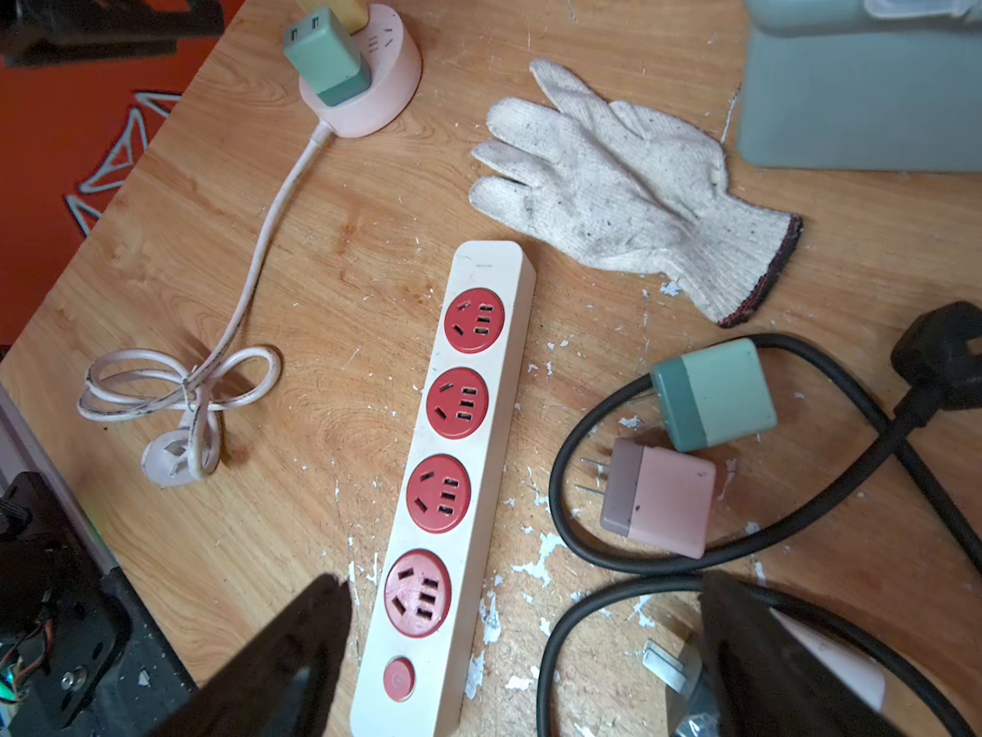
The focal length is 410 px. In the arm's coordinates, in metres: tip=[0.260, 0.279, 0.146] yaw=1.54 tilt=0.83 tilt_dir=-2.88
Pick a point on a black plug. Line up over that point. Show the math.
Black plug: pixel (957, 357)
Spot straight below the gripper: (595, 549)
Offset right in the picture ≈ 0.155 m
Offset up in the picture ≈ 0.076 m
Picture right, in the arm's axes = (cos(yaw), sin(yaw)) = (cos(1.54), sin(1.54)) = (0.031, 1.000)
Picture up, in the arm's axes = (-sin(yaw), cos(yaw)) = (-1.000, 0.031)
Move = offset right * picture right + offset up * picture up = 0.155 * (0.031, 1.000) + 0.076 * (-1.000, 0.031) = (-0.071, 0.157) m
New position = tip + move = (0.260, 0.279) + (-0.071, 0.157) = (0.189, 0.436) m
Length of the move = sqrt((-0.071)^2 + 0.157^2) = 0.172 m
Lined up to begin with (within 0.02 m)? 0.172 >= 0.02, so no
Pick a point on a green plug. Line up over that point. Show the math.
Green plug: pixel (322, 52)
Spot straight below the gripper: (595, 549)
Offset right in the picture ≈ -0.168 m
Offset up in the picture ≈ 0.298 m
Picture right, in the arm's axes = (cos(yaw), sin(yaw)) = (cos(1.54), sin(1.54)) = (0.031, 1.000)
Picture up, in the arm's axes = (-sin(yaw), cos(yaw)) = (-1.000, 0.031)
Move = offset right * picture right + offset up * picture up = -0.168 * (0.031, 1.000) + 0.298 * (-1.000, 0.031) = (-0.303, -0.159) m
New position = tip + move = (0.260, 0.279) + (-0.303, -0.159) = (-0.043, 0.120) m
Length of the move = sqrt((-0.303)^2 + (-0.159)^2) = 0.342 m
Lined up to begin with (within 0.02 m)? 0.342 >= 0.02, so no
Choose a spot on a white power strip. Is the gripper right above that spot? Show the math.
White power strip: pixel (412, 674)
Spot straight below the gripper: (595, 549)
Offset right in the picture ≈ -0.086 m
Offset up in the picture ≈ -0.053 m
Picture right, in the arm's axes = (cos(yaw), sin(yaw)) = (cos(1.54), sin(1.54)) = (0.031, 1.000)
Picture up, in the arm's axes = (-sin(yaw), cos(yaw)) = (-1.000, 0.031)
Move = offset right * picture right + offset up * picture up = -0.086 * (0.031, 1.000) + (-0.053) * (-1.000, 0.031) = (0.050, -0.088) m
New position = tip + move = (0.260, 0.279) + (0.050, -0.088) = (0.310, 0.191) m
Length of the move = sqrt(0.050^2 + (-0.088)^2) = 0.101 m
Lined up (within 0.02 m)? 0.101 >= 0.02, so no
